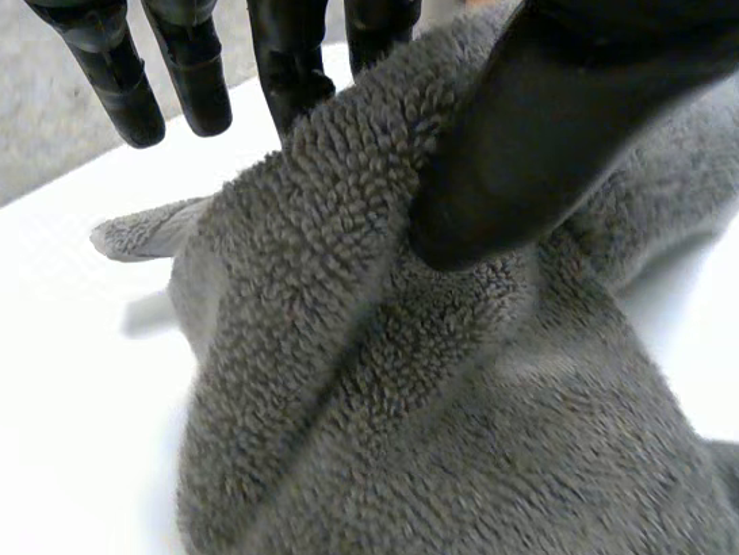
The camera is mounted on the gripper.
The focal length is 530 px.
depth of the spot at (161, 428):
30cm
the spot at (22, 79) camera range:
60cm
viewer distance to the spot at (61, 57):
63cm
